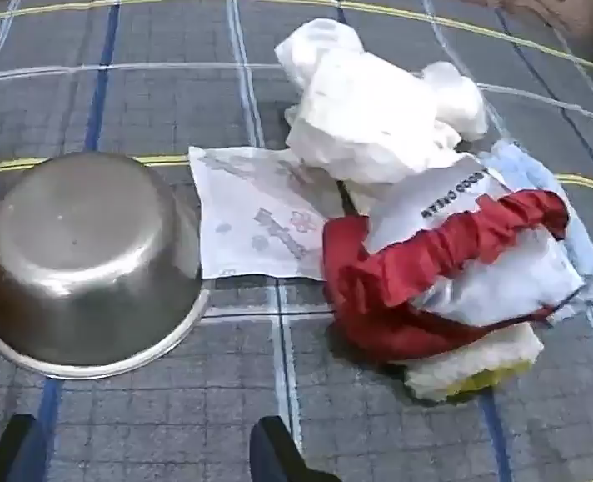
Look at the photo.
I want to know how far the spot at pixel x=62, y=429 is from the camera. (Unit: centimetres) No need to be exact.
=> 19 centimetres.
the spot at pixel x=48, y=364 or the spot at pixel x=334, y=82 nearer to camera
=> The spot at pixel x=48, y=364.
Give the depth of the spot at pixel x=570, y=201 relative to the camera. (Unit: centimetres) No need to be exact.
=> 35 centimetres.
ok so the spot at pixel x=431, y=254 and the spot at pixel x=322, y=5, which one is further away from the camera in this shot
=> The spot at pixel x=322, y=5.
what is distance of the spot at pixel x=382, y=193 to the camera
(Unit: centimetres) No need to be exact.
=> 26 centimetres.
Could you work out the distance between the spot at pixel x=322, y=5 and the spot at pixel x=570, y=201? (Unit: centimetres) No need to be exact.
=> 28 centimetres.
